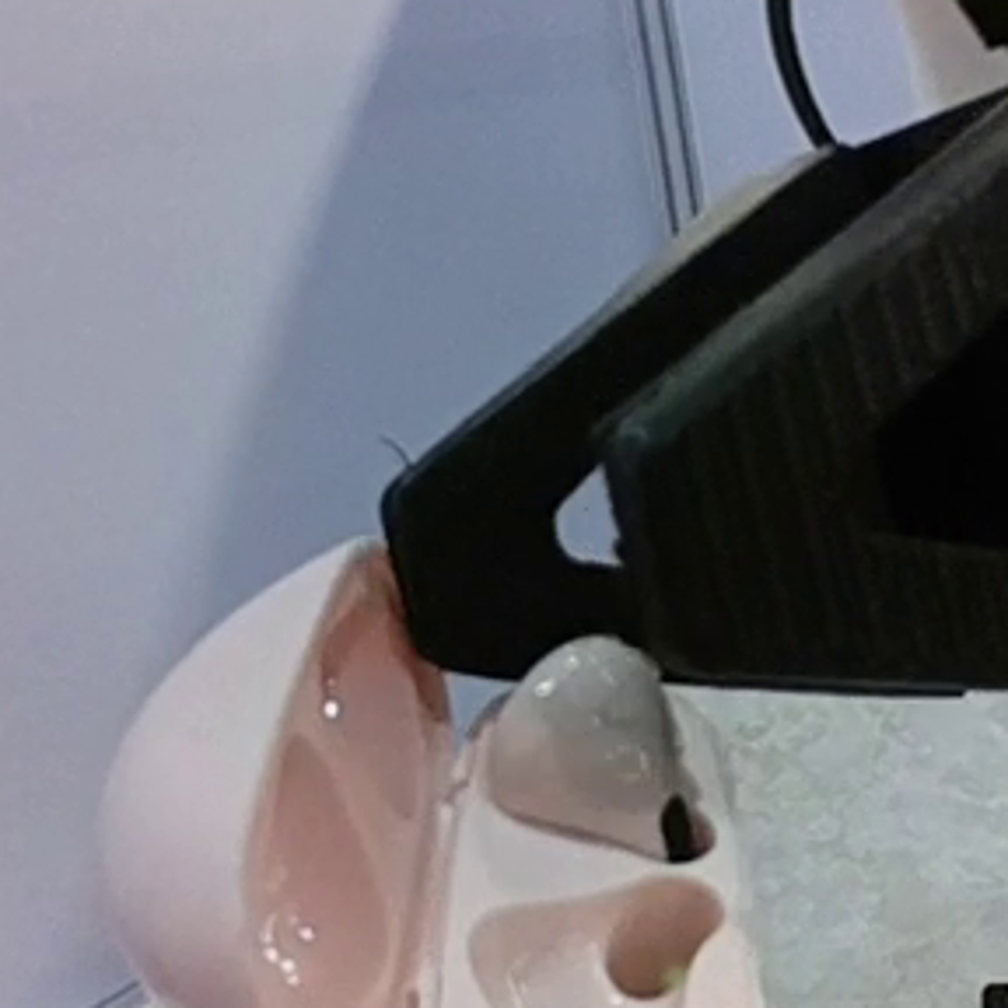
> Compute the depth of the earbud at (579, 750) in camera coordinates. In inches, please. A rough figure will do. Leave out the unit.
3
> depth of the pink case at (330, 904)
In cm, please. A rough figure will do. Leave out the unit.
7
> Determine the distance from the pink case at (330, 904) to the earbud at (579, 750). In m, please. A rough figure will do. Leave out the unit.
0.02
